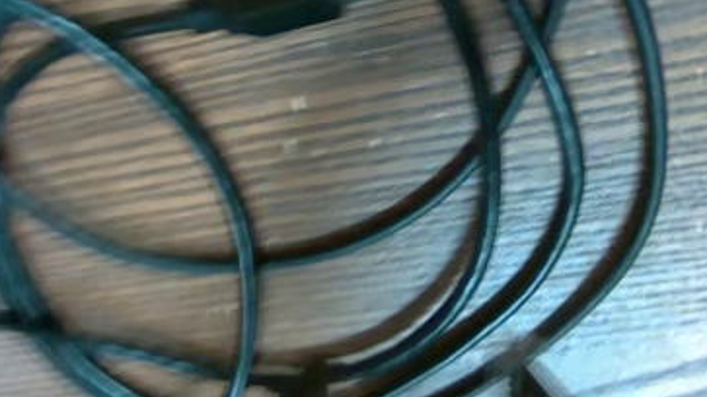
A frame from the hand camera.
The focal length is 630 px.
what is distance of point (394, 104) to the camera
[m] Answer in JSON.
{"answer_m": 0.143}
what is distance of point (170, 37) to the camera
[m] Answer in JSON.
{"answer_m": 0.147}
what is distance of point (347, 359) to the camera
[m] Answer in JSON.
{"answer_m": 0.176}
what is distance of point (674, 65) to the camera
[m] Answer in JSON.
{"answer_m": 0.127}
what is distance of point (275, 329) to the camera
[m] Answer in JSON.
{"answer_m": 0.177}
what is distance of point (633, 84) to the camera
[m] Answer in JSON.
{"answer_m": 0.131}
